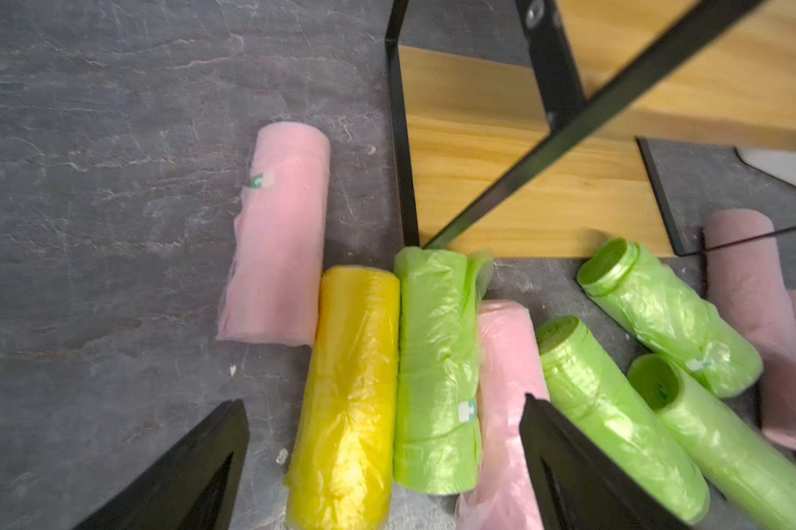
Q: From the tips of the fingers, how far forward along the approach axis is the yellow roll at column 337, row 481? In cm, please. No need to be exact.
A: approx. 3 cm
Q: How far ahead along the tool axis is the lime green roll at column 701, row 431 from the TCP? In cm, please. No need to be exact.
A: approx. 8 cm
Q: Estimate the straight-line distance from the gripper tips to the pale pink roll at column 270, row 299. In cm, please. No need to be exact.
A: approx. 10 cm
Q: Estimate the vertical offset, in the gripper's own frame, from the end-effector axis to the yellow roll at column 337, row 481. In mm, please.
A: down by 85 mm
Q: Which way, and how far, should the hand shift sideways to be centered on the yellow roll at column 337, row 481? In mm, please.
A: left by 22 mm
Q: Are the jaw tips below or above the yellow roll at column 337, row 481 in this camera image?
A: above
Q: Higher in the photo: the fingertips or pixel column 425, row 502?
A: the fingertips
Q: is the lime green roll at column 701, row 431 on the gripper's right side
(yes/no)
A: yes
